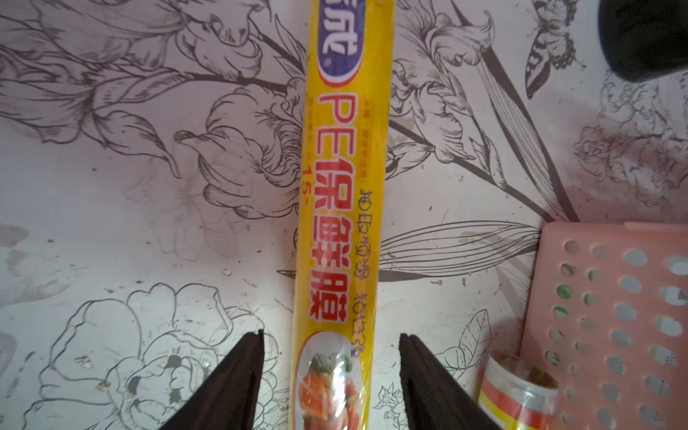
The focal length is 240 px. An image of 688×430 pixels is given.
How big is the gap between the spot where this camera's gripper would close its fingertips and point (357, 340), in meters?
0.010

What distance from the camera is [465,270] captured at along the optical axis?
0.167m

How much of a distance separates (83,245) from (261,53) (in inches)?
4.59

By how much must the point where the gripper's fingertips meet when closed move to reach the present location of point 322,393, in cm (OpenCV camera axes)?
(-0.4, 1.8, 0.1)

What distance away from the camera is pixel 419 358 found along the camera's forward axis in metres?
0.084

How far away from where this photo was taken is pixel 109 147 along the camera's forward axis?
0.349 ft

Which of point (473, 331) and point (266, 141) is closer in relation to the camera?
point (266, 141)

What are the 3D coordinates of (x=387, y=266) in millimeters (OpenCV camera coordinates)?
(34, 32, 149)

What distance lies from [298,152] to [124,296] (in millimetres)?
104

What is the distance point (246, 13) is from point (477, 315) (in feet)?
0.737

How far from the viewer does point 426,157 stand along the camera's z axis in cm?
15.2

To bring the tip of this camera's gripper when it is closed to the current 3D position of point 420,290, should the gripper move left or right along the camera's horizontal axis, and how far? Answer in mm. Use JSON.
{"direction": "right", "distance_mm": 57}

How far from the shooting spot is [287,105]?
0.416ft

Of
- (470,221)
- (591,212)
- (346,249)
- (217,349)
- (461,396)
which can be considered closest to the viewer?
(461,396)

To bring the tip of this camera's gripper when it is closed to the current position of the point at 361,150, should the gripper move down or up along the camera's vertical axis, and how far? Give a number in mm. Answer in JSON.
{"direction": "up", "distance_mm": 72}

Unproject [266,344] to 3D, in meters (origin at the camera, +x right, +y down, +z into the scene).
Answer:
(-0.036, 0.068, 0.131)

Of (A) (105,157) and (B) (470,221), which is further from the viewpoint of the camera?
(B) (470,221)

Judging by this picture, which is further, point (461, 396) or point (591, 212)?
point (591, 212)

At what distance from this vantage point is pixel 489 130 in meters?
0.165

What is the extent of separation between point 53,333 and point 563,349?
28.8cm

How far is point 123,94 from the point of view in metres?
0.107

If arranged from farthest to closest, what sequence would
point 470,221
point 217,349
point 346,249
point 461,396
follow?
point 470,221, point 217,349, point 346,249, point 461,396

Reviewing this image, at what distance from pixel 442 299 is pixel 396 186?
0.263ft

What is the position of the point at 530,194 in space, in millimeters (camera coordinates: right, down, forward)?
(148, -11, 180)

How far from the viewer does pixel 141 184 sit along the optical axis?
0.363 feet

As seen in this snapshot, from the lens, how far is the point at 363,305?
0.310 feet

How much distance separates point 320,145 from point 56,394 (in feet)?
0.509
